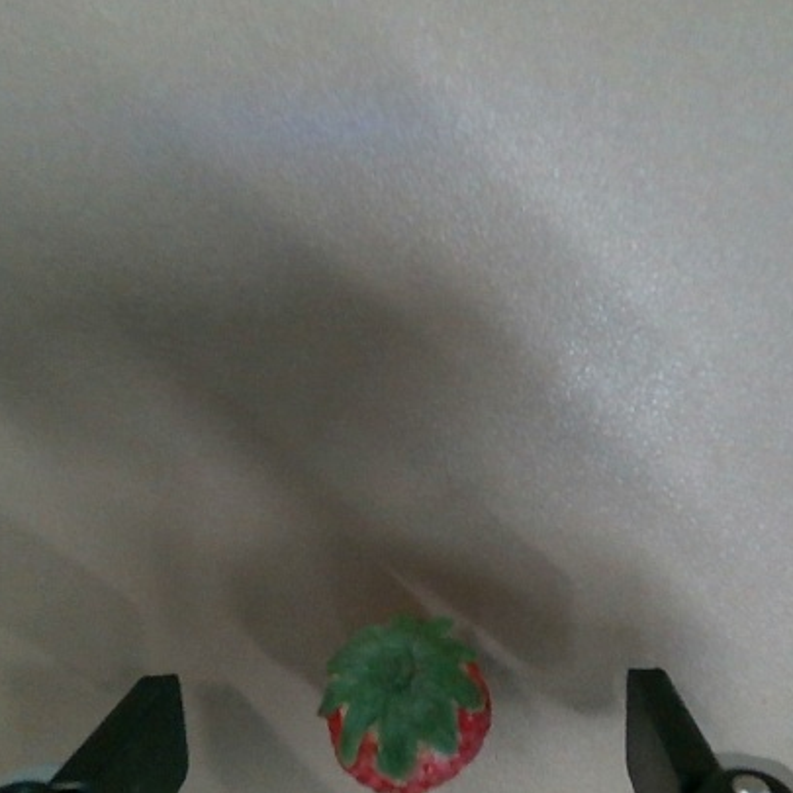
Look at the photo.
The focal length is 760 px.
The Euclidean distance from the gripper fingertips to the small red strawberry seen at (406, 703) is 46 millimeters.
